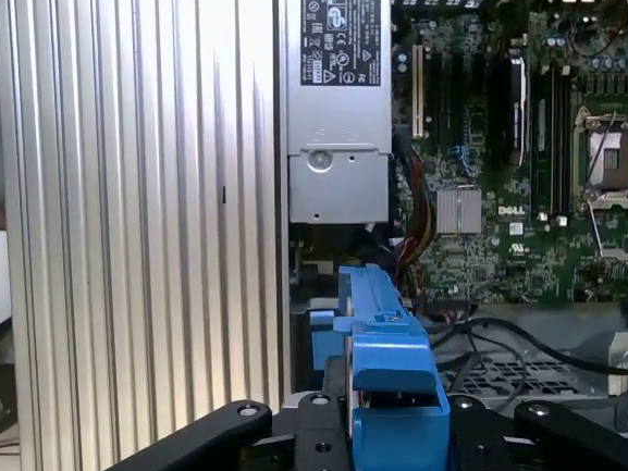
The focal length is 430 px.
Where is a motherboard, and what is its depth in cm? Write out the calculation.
Position in the image: (549, 215)
Opposite edges: (538, 5), (549, 302)
Apparent size = √((549 - 538)² + (302 - 5)²) = 297 px
Real size ≈ 29.5 cm
Distance from the camera = focal length × real size / apparent size = 430 × 29.5 / 297 = 42.7 cm
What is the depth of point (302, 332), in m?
0.294
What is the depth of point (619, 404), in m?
0.351
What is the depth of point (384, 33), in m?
0.274
